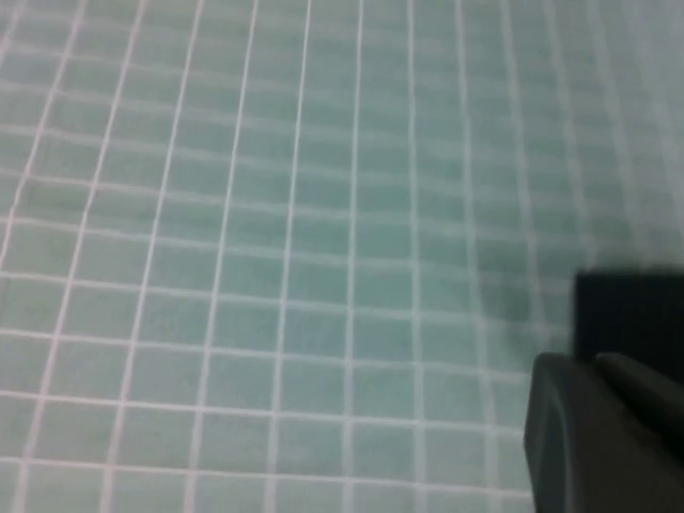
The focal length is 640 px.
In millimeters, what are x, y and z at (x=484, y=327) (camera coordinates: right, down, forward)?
(101, 43, 447)

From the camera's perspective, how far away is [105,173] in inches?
18.28

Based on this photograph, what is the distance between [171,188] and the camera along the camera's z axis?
1.525ft

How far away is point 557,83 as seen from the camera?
1.830ft

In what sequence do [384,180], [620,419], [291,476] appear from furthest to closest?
[384,180] → [291,476] → [620,419]

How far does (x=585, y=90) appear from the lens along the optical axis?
21.97 inches

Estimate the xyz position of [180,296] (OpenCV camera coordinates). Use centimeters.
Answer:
(-10.5, 2.1, 43.0)

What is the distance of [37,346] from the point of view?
1.328 ft

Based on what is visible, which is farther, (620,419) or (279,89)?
(279,89)

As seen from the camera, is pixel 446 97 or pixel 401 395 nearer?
pixel 401 395

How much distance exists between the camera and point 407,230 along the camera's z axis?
18.63 inches

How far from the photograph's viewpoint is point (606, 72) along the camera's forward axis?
57.0 cm

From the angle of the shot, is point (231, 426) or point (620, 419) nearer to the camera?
point (620, 419)

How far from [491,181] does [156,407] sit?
296 millimetres

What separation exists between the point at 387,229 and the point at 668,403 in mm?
385

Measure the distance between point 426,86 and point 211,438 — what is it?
33.0cm

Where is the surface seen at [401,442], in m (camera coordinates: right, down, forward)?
(0.040, 0.111, 0.403)

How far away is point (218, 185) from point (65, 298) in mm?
130

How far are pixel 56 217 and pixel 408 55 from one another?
12.25 inches

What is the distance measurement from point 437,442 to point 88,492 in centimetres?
20.9

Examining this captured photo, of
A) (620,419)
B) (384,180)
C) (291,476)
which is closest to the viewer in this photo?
(620,419)

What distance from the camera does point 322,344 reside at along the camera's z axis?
1.397 ft

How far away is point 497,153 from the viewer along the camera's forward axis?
51.7 centimetres
